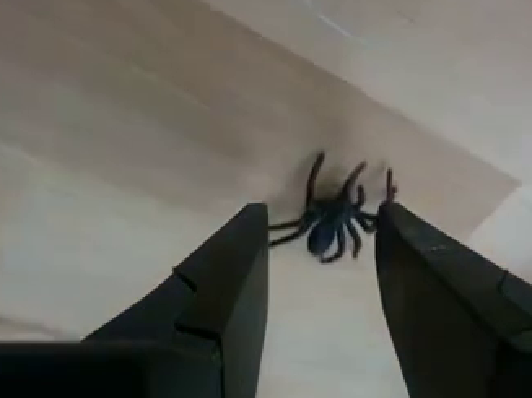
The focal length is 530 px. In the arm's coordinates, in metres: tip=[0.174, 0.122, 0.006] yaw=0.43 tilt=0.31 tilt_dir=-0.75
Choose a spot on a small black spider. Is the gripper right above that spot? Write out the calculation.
Small black spider: at (335, 228)
Spot straight below the gripper: (326, 194)
Error right in the picture ≈ 0.003 m
Error up in the picture ≈ -0.010 m
Picture right, in the arm's axes = (cos(yaw), sin(yaw)) = (cos(0.43), sin(0.43)) = (0.909, 0.417)
Picture up, in the arm's axes = (-sin(yaw), cos(yaw)) = (-0.417, 0.909)
Move = error right · picture right + error up · picture up = 0.003 · (0.909, 0.417) + (-0.010) · (-0.417, 0.909) = (0.007, -0.008) m
Goal = tip + move = (0.174, 0.122) + (0.007, -0.008) = (0.181, 0.114) m
Length of the move = √(0.007² + (-0.008)²) = 0.011 m
Lined up (within 0.02 m)? 0.011 < 0.02, so yes
